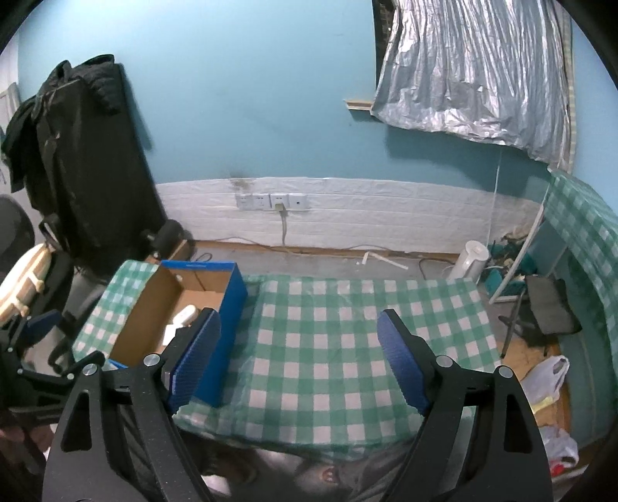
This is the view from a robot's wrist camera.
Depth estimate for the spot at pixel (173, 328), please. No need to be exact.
0.49 m or so.

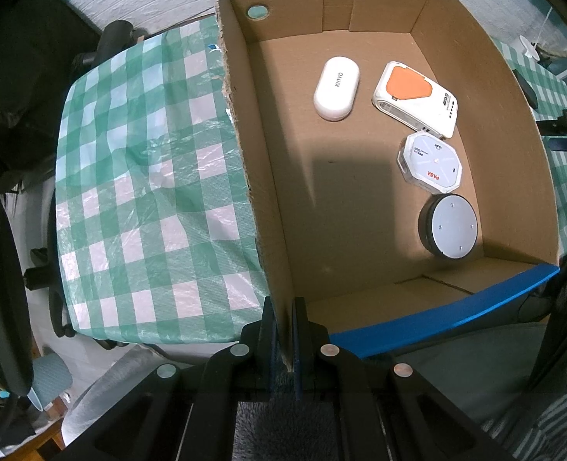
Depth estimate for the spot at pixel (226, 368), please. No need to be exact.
0.07 m or so.

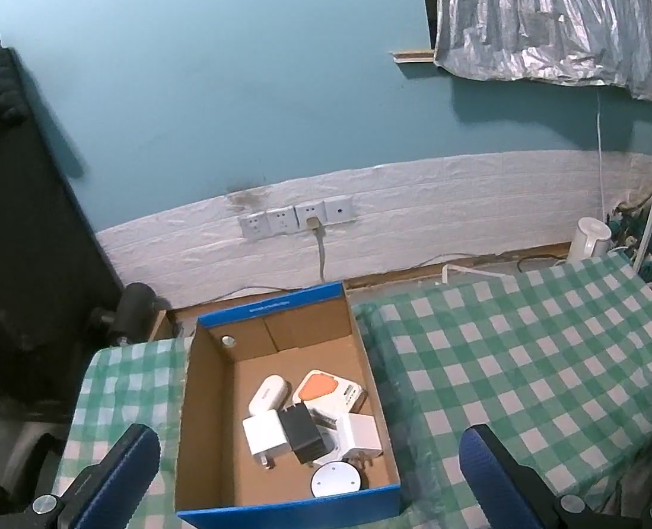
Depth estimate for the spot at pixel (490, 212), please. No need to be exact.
1.13 m or so.

